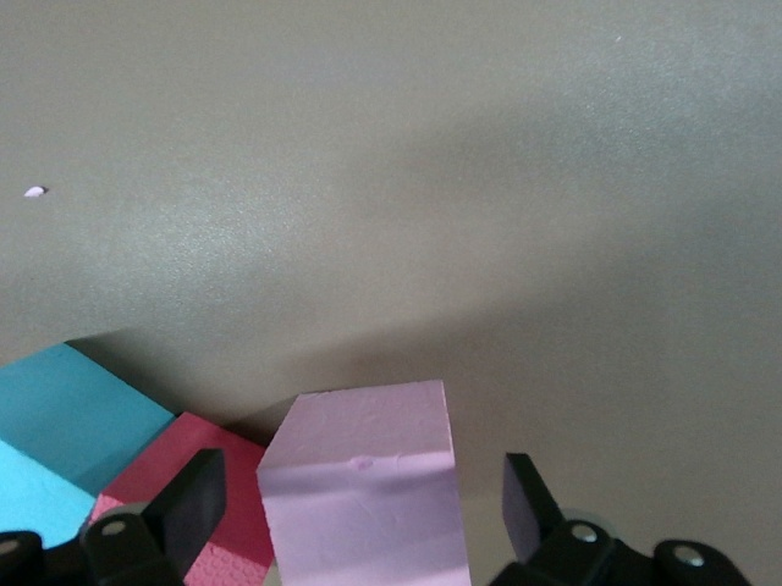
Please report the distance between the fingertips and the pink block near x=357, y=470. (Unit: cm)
1.9 cm
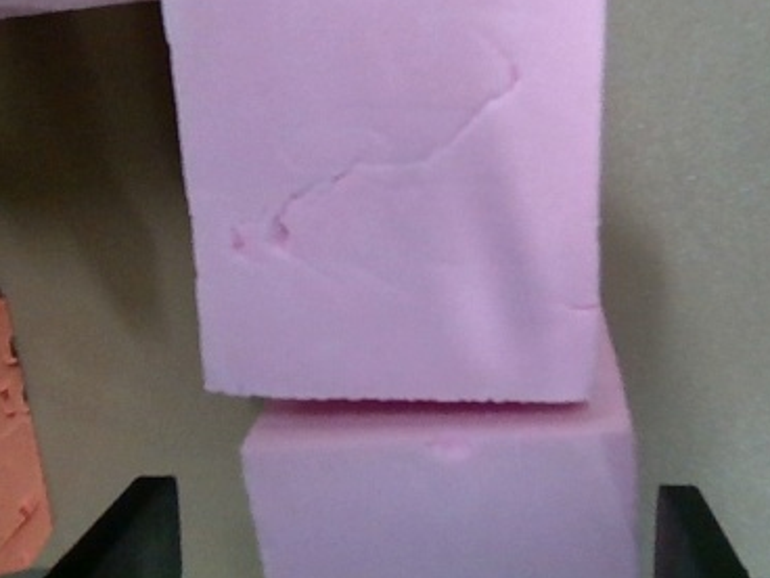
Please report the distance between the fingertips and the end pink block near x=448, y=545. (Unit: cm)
4.2 cm
